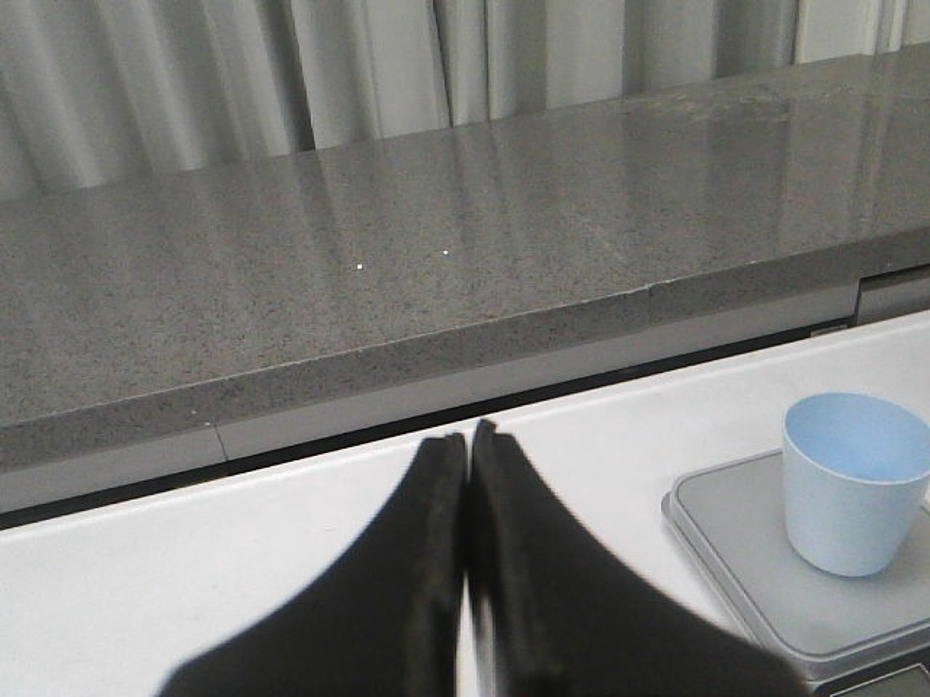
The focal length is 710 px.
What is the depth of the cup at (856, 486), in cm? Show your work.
Actual span ≈ 10.0 cm
Opposite edges: (856, 394), (856, 575)
Span in pixels = 575 − 394 = 181 px
Distance = focal length × actual span ÷ span in pixels = 710 × 10.0 ÷ 181 = 39.2 cm
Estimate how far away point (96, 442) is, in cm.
55.1
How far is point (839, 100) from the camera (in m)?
1.00
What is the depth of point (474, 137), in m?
1.07
